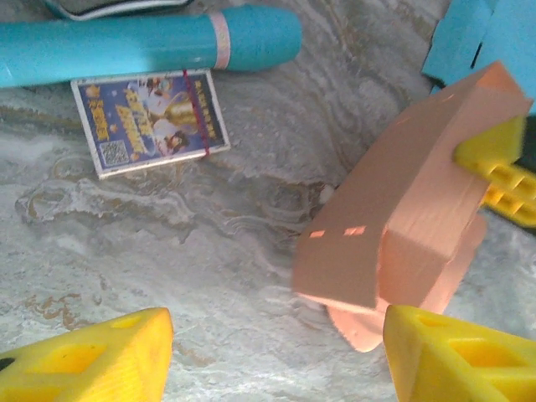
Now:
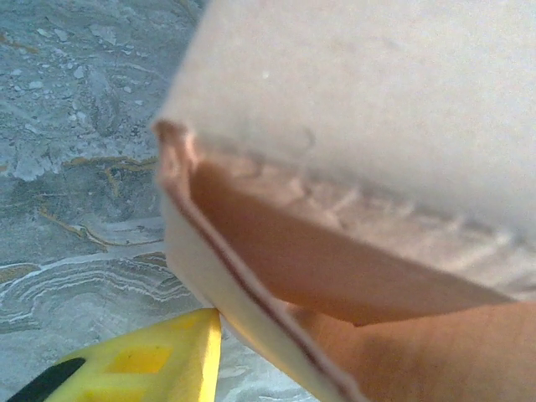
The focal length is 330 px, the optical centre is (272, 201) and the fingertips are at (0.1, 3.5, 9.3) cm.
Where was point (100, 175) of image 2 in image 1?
[272, 184]
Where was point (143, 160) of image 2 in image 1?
[290, 183]
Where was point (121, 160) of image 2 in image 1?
[281, 180]
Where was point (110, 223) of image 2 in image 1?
[271, 206]
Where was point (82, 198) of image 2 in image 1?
[263, 192]
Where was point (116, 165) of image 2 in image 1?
[279, 182]
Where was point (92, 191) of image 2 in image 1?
[267, 190]
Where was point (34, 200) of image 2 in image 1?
[247, 186]
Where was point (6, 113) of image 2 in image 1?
[245, 144]
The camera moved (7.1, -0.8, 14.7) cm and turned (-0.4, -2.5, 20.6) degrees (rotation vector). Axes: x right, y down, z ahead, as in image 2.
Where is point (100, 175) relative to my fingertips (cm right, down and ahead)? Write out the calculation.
Same point in image 1: (272, 184)
Lens distortion: small
Corrected for the turn = (272, 184) rotated by (0.4, 2.5, -20.6) degrees = (280, 180)
Disparity in x = 280 - 100 = 180 px
Pixels from centre = 280 - 272 = 8 px
Depth = (focal length * move right - pixels from centre * move ahead) / disparity = (330 * 7.1 - 8 * 14.7) / 180 = (2343 - 117.6) / 180 = 2225.4 / 180 = 12.4 cm
Right of the camera = (x - centre x) * depth / focal length = (100 - 272) * 12.4 / 330 = -6.5 cm
Down from the camera = (y - centre y) * depth / focal length = (175 - 201) * 12.4 / 330 = -1.0 cm
Offset = (right, down, depth) - fingertips = (-6.5, -1.0, 12.4) - (0.1, 3.5, 9.3) = (-6.6, -4.5, 3.1) cm
Between the fingers? no
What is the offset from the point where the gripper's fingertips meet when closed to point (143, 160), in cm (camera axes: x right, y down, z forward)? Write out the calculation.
Same point in image 1: (290, 183)
Lens distortion: small
Corrected for the turn = (290, 183) rotated by (0.4, 2.5, -20.6) degrees = (296, 173)
Disparity in x = 296 - 143 = 153 px
Pixels from centre = 296 - 272 = 24 px
Depth = (focal length * move right - pixels from centre * move ahead) / disparity = (330 * 7.1 - 24 * 14.7) / 153 = (2343 - 352.8) / 153 = 1990.2 / 153 = 13.0 cm
Right of the camera = (x - centre x) * depth / focal length = (143 - 272) * 13.0 / 330 = -5.1 cm
Down from the camera = (y - centre y) * depth / focal length = (160 - 201) * 13.0 / 330 = -1.6 cm
Offset = (right, down, depth) - fingertips = (-5.1, -1.6, 13.0) - (0.1, 3.5, 9.3) = (-5.2, -5.1, 3.7) cm
Between the fingers? no
